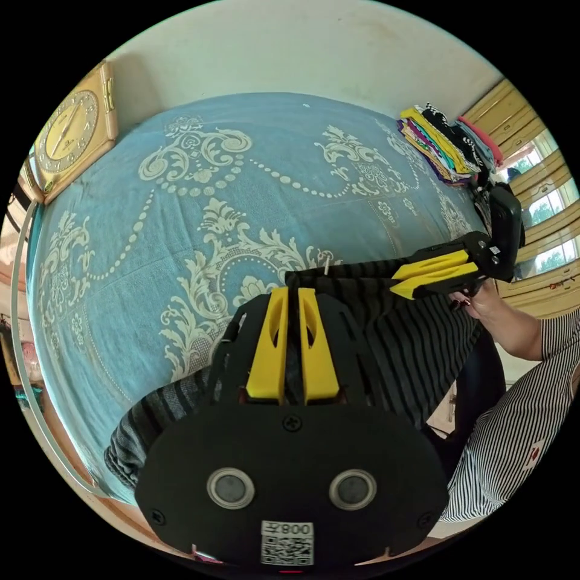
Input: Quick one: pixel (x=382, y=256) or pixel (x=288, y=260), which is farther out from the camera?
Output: pixel (x=382, y=256)
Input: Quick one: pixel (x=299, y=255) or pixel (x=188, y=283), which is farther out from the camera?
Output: pixel (x=299, y=255)
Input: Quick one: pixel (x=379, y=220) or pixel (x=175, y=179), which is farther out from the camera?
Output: pixel (x=379, y=220)
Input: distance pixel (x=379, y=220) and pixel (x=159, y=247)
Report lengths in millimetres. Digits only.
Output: 589
